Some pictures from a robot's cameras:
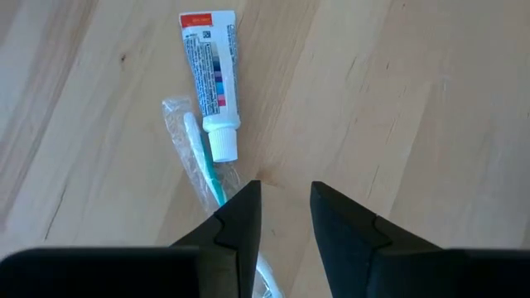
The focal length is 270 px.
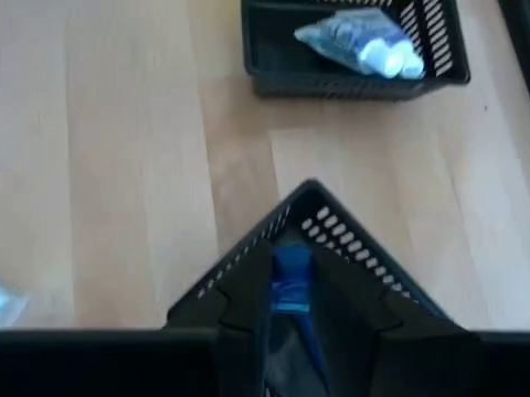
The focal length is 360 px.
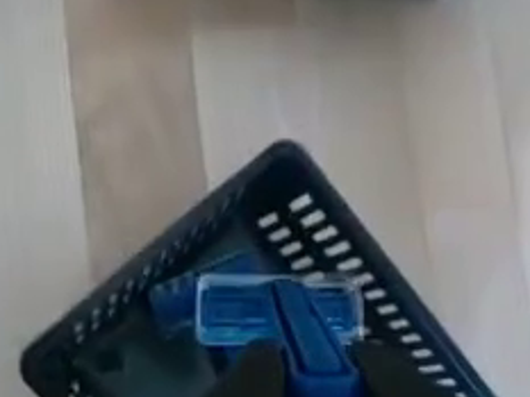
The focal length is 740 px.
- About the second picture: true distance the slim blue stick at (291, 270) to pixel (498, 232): 26.1 centimeters
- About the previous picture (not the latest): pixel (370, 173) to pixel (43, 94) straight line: 24.2 centimeters
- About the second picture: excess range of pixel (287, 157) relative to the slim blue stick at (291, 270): 17.2 centimeters
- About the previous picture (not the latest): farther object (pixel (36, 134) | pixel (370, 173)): Pixel (370, 173)
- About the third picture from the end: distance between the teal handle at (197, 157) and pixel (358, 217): 12.1 centimeters
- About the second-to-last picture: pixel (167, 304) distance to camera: 22.7 centimeters
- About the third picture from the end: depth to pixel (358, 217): 7.4 centimeters
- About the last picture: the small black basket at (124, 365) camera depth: 25.9 centimeters
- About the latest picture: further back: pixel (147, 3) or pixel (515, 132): Pixel (515, 132)
